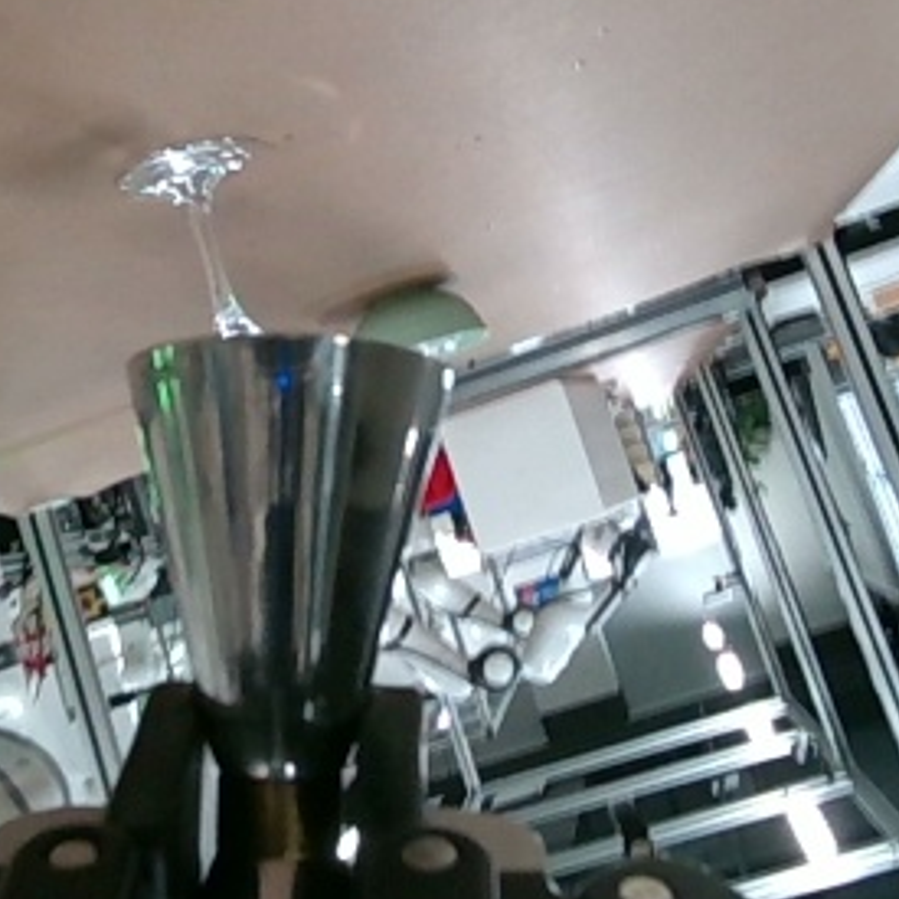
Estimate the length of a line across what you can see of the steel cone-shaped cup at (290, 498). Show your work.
True size ≈ 4.8 cm
Endpoints: (290, 338), (290, 779)
Size in the image = 779 − 338 = 441 px
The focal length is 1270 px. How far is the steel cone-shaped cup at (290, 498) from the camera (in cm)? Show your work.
Distance = focal length × true size ÷ size in the image = 1270 × 4.8 ÷ 441 = 13.8 cm
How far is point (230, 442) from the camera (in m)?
0.14
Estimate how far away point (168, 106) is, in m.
0.56
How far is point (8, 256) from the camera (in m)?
0.70
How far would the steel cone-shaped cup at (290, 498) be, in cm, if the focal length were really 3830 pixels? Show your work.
Distance = focal length × true size ÷ size in the image = 3830 × 4.8 ÷ 441 = 41.7 cm
